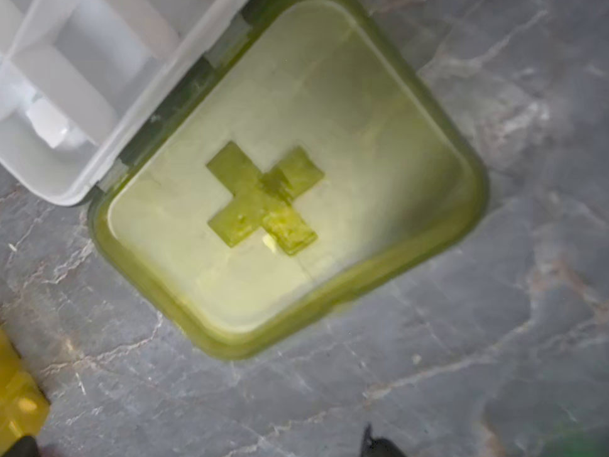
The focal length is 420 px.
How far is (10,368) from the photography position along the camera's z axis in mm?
169

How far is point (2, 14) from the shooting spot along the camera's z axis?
93 mm

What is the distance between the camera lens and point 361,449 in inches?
7.08

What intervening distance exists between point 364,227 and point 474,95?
0.136 ft

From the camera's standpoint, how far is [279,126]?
0.116 m

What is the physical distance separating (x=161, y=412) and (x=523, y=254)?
0.501 feet

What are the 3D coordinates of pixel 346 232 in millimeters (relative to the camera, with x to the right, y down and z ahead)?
(11, 1, 130)

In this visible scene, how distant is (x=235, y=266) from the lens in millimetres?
138

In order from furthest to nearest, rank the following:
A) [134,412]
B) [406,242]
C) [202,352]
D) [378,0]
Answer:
[134,412] > [202,352] > [406,242] > [378,0]

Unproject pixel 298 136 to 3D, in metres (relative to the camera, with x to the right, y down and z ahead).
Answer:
(-0.003, -0.023, 0.117)

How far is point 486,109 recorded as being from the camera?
11.5 centimetres

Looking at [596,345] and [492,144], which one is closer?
[492,144]

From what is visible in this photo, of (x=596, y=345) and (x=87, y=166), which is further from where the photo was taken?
(x=596, y=345)

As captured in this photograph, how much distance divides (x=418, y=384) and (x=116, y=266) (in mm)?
114

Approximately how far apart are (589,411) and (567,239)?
0.202 ft

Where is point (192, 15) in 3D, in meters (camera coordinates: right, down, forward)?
(-0.027, -0.048, 0.098)

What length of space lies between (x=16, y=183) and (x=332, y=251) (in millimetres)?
112

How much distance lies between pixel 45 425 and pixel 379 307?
0.598ft

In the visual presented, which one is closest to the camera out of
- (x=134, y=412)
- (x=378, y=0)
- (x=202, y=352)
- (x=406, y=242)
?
(x=378, y=0)

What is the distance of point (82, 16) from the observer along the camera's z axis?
94 millimetres

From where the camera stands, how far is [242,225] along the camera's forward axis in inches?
5.14

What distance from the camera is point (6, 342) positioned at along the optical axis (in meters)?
0.170

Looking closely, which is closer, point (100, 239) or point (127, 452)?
point (100, 239)
